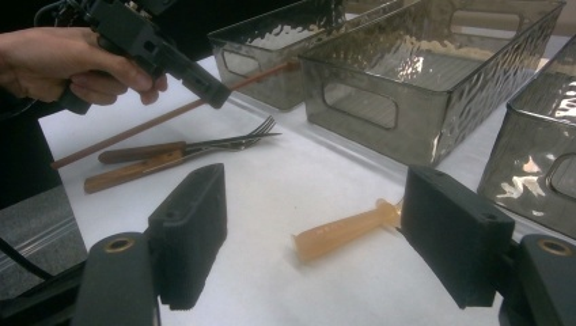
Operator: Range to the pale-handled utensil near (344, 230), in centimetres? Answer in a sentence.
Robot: It's 20.3 centimeters away.
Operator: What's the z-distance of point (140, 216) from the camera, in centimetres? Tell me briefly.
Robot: Looks like 25.8 centimeters.
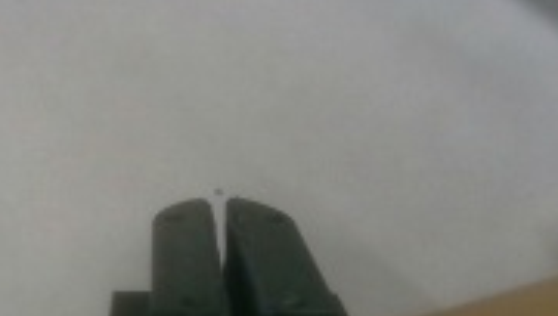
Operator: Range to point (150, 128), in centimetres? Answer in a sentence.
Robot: It's 13.4 centimeters away.
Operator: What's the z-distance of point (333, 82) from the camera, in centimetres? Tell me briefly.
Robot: Looks like 14.2 centimeters.
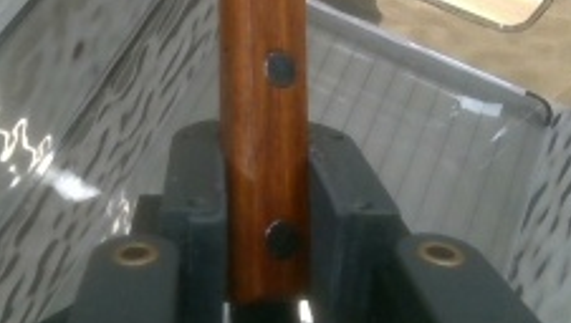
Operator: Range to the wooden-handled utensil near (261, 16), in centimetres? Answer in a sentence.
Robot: It's 7.5 centimeters away.
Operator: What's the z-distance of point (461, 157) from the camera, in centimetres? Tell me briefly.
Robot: Looks like 24.8 centimeters.
